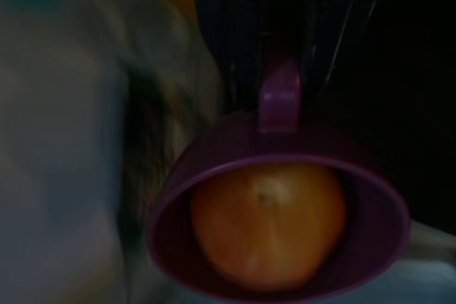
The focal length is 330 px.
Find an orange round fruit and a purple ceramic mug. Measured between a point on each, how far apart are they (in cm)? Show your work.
Orange round fruit: at (269, 221), depth ≈ 11.2 cm
Purple ceramic mug: at (269, 131), depth ≈ 9.2 cm
Difference across the image ≈ 3.0 cm
Depth difference = 11.2 - 9.2 = 2.0 cm
Straight-line distance = √(difference across the image² + depth difference²) = √(3.0² + 2.0²) = 3.6 cm
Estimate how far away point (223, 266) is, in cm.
12.4
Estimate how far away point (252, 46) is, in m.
0.075
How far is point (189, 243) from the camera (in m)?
0.134
